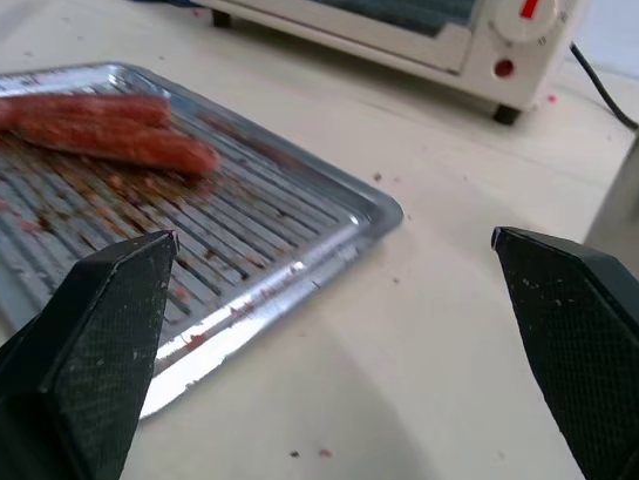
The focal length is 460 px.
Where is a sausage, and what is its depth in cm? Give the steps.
Location: (108, 139)
Endpoints: (19, 121), (218, 158)
Apparent size = sqrt((218 - 19)^2 + (158 - 121)^2) = 202 px
True size ≈ 10.3 cm
Distance from the camera = focal length * true size / apparent size = 460 * 10.3 / 202 = 23.5 cm
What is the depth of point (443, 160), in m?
0.285
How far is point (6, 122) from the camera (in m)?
0.231
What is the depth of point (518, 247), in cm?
9.3
